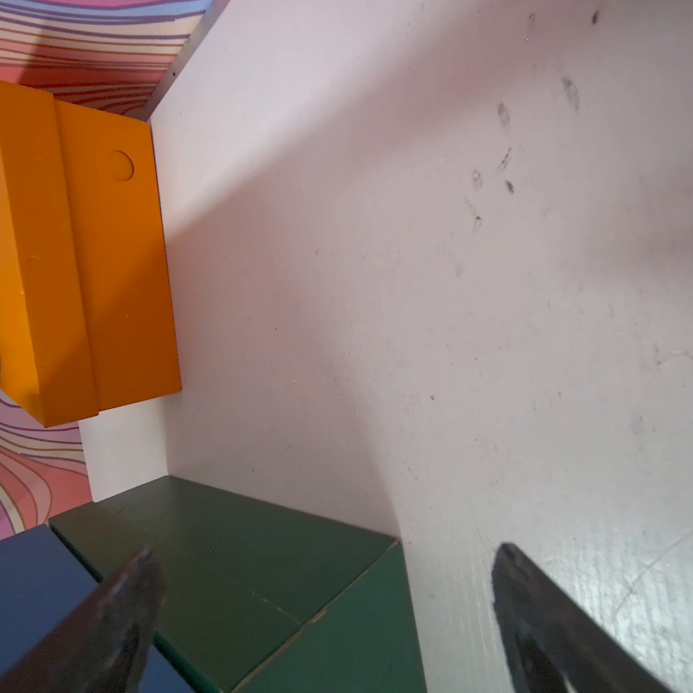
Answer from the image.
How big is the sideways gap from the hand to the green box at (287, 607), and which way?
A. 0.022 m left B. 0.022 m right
A.
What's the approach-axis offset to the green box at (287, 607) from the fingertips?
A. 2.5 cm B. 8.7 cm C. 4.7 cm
C.
